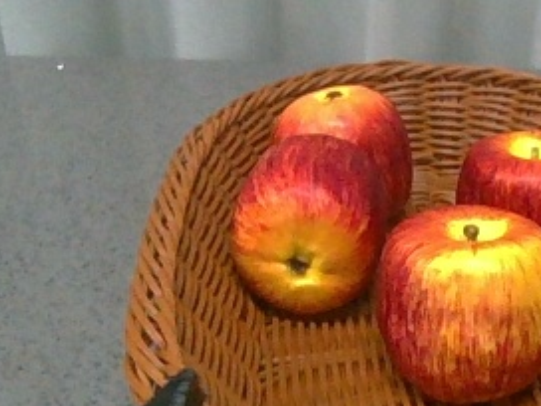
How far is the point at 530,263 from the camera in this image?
0.267 m

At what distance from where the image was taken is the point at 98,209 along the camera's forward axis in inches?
17.99

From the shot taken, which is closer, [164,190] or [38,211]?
[164,190]

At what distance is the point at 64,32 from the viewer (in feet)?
2.311

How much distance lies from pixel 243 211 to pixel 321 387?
0.248 ft

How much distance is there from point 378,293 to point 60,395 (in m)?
0.134

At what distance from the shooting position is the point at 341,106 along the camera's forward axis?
1.223 feet

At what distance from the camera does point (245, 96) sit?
422 millimetres

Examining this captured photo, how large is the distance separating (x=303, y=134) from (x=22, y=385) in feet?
0.518

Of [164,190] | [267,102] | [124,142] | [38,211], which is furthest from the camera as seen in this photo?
[124,142]

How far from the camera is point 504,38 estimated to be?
66.9 centimetres

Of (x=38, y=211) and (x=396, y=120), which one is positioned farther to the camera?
(x=38, y=211)

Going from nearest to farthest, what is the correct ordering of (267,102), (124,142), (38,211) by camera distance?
(267,102)
(38,211)
(124,142)

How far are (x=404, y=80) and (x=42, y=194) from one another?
21.9 centimetres

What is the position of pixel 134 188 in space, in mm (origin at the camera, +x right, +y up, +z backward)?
(-78, 8, -477)

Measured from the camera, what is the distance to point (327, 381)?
303mm

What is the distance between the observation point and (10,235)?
43.7 cm

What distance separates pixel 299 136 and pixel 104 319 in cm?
12.0

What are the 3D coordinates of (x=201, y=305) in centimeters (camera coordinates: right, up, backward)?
(-2.5, -3.8, -29.7)

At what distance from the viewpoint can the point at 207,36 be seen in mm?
681

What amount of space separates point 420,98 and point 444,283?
0.209 meters

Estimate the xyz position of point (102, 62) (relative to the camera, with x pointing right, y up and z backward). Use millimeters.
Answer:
(-138, 116, -683)
